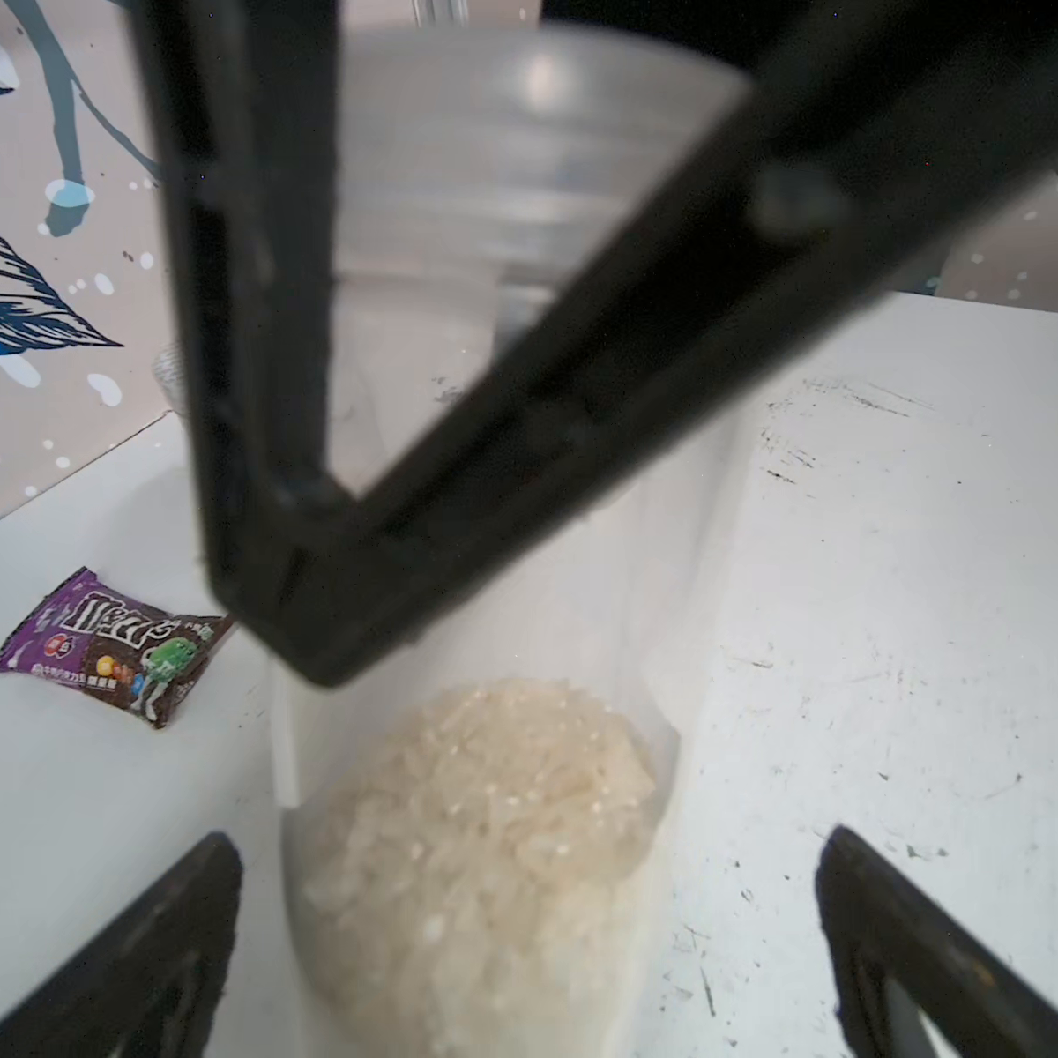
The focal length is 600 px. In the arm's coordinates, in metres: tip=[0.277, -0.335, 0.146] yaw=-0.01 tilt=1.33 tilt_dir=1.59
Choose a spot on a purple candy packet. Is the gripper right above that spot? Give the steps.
Purple candy packet: pixel (130, 651)
Spot straight below the gripper: (522, 853)
Offset right in the picture ~ -0.201 m
Offset up in the picture ~ 0.137 m
Picture right, in the arm's axes = (cos(yaw), sin(yaw)) = (cos(-0.01), sin(-0.01)) = (1.000, -0.010)
Picture up, in the arm's axes = (-sin(yaw), cos(yaw)) = (0.010, 1.000)
Move = offset right * picture right + offset up * picture up = -0.201 * (1.000, -0.010) + 0.137 * (0.010, 1.000) = (-0.200, 0.139) m
New position = tip + move = (0.277, -0.335) + (-0.200, 0.139) = (0.077, -0.196) m
Distance to move = sqrt((-0.200)**2 + 0.139**2) = 0.244 m
Lined up (within 0.02 m)? 0.244 >= 0.02, so no
